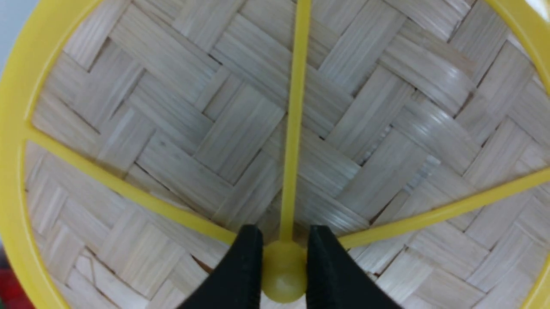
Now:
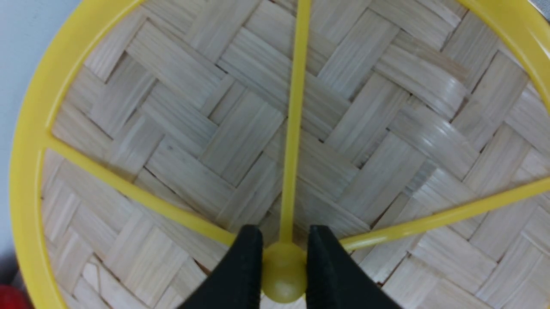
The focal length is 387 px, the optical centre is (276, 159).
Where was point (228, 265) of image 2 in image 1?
on the gripper
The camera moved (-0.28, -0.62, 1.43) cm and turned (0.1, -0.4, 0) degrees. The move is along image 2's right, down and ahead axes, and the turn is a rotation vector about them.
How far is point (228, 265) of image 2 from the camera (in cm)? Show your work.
Match in image 1: it moves with the camera, so can't triangulate
Depth by eye ≈ 9.1 cm
